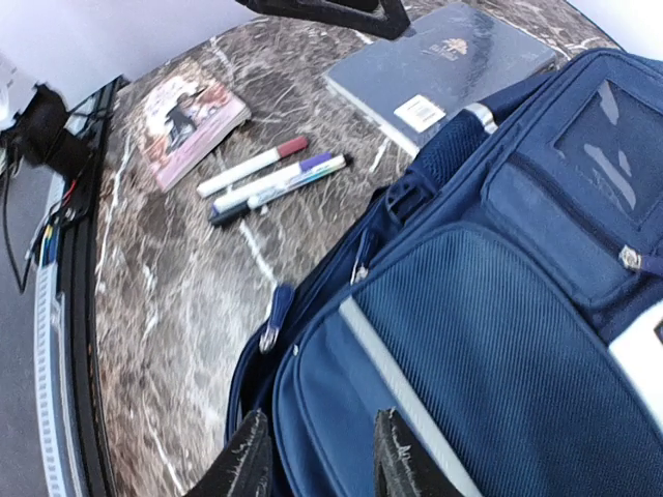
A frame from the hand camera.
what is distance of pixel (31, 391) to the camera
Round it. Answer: 31 cm
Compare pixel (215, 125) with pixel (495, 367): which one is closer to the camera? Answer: Pixel (495, 367)
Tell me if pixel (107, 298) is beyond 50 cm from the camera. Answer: No
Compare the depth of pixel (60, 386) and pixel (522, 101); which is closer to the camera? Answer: Pixel (522, 101)
